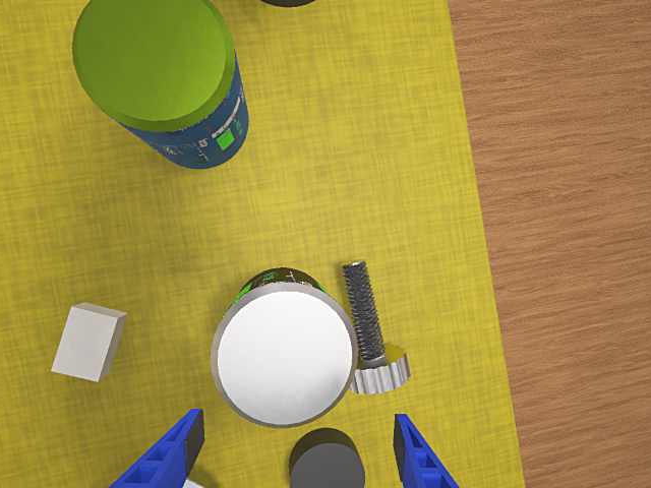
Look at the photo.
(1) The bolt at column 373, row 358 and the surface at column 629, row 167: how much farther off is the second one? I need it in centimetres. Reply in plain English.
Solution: Something like 108.4 centimeters.
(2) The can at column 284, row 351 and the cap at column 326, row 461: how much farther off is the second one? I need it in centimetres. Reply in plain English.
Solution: Something like 9.1 centimeters.
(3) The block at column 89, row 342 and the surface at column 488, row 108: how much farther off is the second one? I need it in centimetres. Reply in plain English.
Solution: Something like 102.5 centimeters.
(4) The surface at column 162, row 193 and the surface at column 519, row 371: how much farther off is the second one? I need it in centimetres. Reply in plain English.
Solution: Something like 103.1 centimeters.
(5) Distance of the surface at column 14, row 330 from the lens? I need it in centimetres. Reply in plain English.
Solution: Close to 27.7 centimeters.
